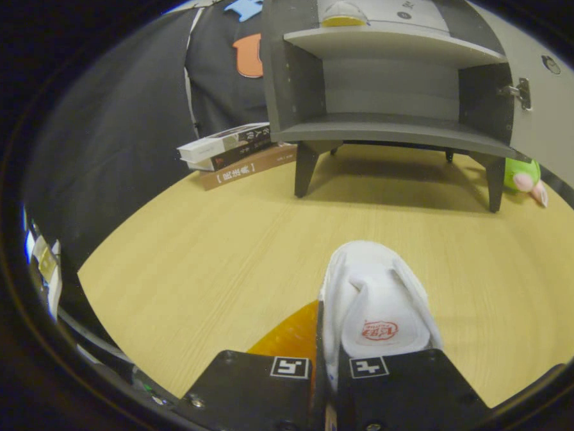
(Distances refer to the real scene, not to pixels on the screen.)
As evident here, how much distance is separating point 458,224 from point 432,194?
0.11m

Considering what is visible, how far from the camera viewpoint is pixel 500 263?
0.15m

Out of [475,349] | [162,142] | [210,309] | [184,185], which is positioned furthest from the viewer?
[162,142]

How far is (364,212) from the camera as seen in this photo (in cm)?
30.2

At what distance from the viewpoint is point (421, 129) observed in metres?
0.23

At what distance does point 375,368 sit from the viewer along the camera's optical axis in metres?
0.06

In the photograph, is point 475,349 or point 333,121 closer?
point 475,349

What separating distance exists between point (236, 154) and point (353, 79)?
356 millimetres

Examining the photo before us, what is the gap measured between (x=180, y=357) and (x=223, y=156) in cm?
44.4

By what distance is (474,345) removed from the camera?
0.09 m

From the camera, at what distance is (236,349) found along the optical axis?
0.492ft

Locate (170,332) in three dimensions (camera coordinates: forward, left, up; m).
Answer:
(0.170, 0.139, -0.141)

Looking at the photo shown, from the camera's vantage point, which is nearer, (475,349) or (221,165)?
(475,349)

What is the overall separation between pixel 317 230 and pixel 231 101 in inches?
30.02

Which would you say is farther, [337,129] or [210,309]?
[337,129]

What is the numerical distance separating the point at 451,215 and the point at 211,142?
0.49 meters

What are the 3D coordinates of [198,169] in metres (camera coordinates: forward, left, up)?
(0.467, 0.219, 0.128)

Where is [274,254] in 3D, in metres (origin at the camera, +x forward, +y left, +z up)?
(0.254, 0.016, -0.054)

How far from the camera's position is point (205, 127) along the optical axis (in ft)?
2.75

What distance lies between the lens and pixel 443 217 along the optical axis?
0.25 m

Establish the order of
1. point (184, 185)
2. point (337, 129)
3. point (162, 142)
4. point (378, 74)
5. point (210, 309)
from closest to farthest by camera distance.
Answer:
point (210, 309)
point (337, 129)
point (378, 74)
point (184, 185)
point (162, 142)

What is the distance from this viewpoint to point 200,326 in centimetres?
17.6

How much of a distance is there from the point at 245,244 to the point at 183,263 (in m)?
0.10
